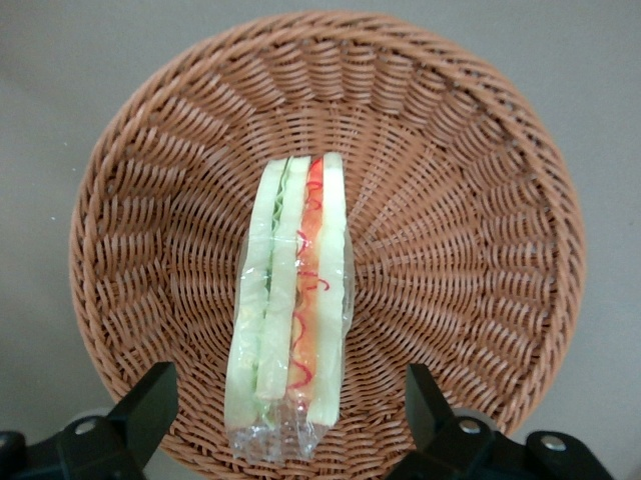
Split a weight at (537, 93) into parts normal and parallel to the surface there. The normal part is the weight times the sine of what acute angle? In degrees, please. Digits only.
90
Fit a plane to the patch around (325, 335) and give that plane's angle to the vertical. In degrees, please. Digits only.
47
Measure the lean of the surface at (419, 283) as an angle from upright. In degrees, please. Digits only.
83
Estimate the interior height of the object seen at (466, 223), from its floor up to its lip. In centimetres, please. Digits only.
4.5
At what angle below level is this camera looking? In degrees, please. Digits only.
80
